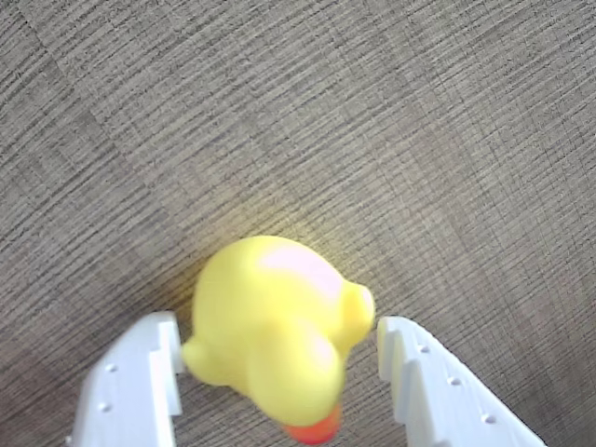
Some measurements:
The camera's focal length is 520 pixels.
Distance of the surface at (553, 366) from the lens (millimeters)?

Approximately 130 mm.

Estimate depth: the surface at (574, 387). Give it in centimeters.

Approximately 13.8 cm.

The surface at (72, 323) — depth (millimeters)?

Approximately 90 mm.

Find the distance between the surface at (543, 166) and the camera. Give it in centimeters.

Approximately 10.3 cm.

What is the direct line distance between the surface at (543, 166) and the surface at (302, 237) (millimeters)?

Approximately 54 mm.

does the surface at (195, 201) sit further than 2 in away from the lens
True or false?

True.

